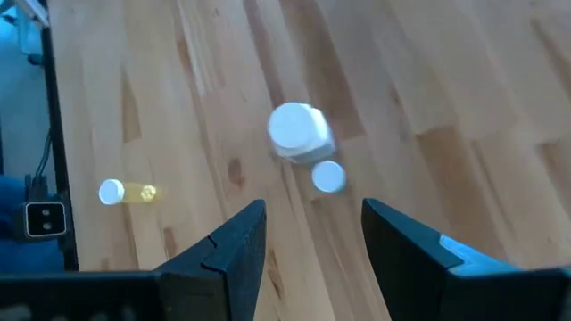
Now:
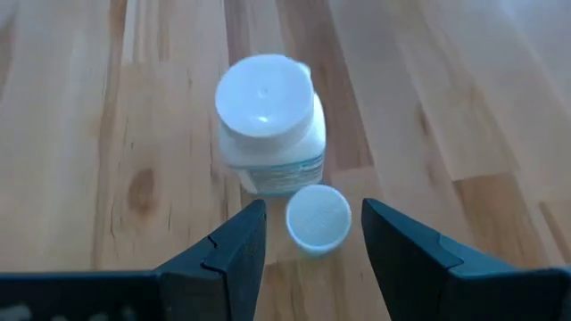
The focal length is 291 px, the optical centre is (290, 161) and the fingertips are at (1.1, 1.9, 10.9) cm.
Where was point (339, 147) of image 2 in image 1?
[343, 124]
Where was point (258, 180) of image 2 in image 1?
[297, 159]
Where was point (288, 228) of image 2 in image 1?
[315, 184]
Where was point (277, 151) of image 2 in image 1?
[303, 149]
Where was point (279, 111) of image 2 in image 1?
[298, 135]
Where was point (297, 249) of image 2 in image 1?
[323, 193]
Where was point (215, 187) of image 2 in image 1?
[275, 163]
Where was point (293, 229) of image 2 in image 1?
[318, 185]
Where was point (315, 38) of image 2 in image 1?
[316, 49]
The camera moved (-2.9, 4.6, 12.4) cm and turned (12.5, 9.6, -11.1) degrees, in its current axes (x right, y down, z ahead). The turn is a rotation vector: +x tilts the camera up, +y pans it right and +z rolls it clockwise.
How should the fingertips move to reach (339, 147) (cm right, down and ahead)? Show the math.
Match in image 1: (343, 124)
Lens distortion: small
Corrected for the turn = (343, 124) rotated by (-12.5, -9.6, 11.1) degrees = (294, 194)
Shift in y = 194 − 147 = 47 px
Pixels from centre = 194 − 161 = 33 px
Depth = (focal length × move down − pixels from centre × move ahead) / shift = (291 × 4.6 − 33 × 12.4) / 47 = (1338.6 − 409.2) / 47 = 929.4 / 47 = 19.8 cm
Right of the camera = (x − centre x) × depth / focal length = (339 − 290) × 19.8 / 291 = 3.3 cm
Down from the camera = (y − centre y) × depth / focal length = (147 − 161) × 19.8 / 291 = -1.0 cm
Offset = (right, down, depth) − fingertips = (3.3, -1.0, 19.8) − (1.1, 1.9, 10.9) = (2.2, -2.9, 8.9) cm
Between the fingers? no
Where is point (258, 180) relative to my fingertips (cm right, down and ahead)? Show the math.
Match in image 1: (297, 159)
Lens distortion: small
Corrected for the turn = (297, 159) rotated by (-12.5, -9.6, 11.1) degrees = (242, 220)
Shift in y = 220 − 180 = 40 px
Pixels from centre = 220 − 161 = 59 px
Depth = (focal length × move down − pixels from centre × move ahead) / shift = (291 × 4.6 − 59 × 12.4) / 40 = (1338.6 − 731.6) / 40 = 607 / 40 = 15.2 cm
Right of the camera = (x − centre x) × depth / focal length = (258 − 290) × 15.2 / 291 = -1.7 cm
Down from the camera = (y − centre y) × depth / focal length = (180 − 161) × 15.2 / 291 = 1.0 cm
Offset = (right, down, depth) − fingertips = (-1.7, 1.0, 15.2) − (1.1, 1.9, 10.9) = (-2.8, -0.9, 4.3) cm
Between the fingers? no
